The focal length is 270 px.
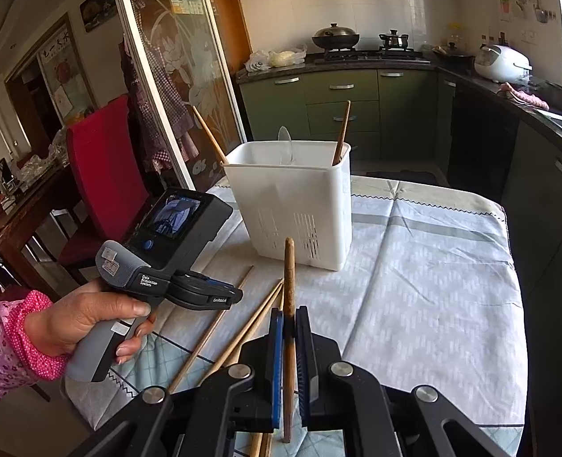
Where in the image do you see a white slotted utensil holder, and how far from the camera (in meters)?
[296, 207], 0.305 meters

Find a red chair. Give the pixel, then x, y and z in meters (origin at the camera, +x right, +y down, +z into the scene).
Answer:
[105, 167], at (-0.735, -0.272, 0.960)

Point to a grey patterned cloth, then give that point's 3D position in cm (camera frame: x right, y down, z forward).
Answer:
(420, 296), at (17.1, 8.0, 29.8)

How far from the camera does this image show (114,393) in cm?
26.2

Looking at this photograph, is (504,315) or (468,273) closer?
(504,315)

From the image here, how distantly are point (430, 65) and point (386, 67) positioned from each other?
288 mm

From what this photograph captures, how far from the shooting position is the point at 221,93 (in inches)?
56.02

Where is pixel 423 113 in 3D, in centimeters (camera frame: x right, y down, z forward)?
(91.9, -77.2, 150.9)

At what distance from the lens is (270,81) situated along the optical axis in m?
1.549

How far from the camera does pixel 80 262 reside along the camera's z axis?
107.0 cm

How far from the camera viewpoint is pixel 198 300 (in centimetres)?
22.4

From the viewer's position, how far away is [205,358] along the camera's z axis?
11.51 inches

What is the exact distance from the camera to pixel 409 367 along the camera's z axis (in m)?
0.236

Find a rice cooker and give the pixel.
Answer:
[501, 62]

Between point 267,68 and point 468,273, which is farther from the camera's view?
point 267,68

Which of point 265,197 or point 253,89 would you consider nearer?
point 265,197

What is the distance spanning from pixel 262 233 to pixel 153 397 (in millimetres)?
306

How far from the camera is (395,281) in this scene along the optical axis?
32.2 centimetres

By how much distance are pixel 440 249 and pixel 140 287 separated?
37.2 centimetres

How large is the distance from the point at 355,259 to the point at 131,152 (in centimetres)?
123.0

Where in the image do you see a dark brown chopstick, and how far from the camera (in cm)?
(288, 270), 14.9 cm

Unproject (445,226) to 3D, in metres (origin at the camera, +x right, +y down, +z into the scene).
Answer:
(0.259, -0.007, 0.376)
